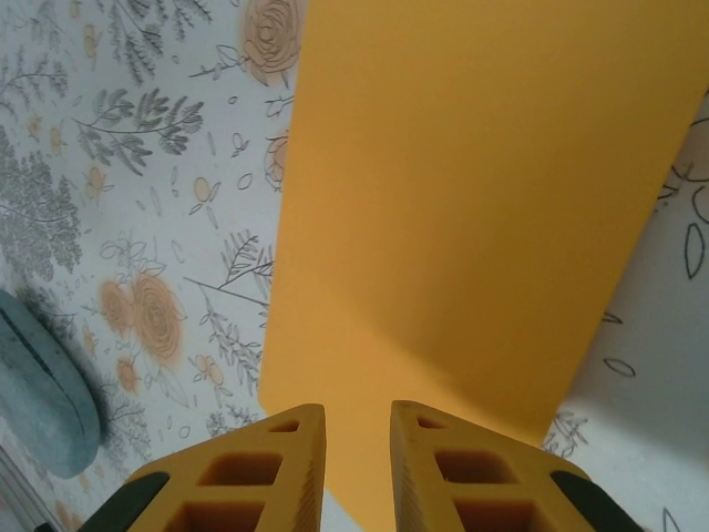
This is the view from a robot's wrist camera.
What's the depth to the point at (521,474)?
The point at (521,474) sits about 6.4cm away.
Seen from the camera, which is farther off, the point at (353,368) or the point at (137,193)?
The point at (137,193) is the more distant one.
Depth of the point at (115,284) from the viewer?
It's roughly 22.8cm from the lens.
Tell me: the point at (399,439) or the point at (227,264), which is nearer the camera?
I'd say the point at (399,439).
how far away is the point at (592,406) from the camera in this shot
Maybe 9.6cm.
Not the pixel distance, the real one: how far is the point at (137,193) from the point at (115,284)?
Looks like 5.9cm.
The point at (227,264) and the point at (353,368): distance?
Close to 6.6cm.
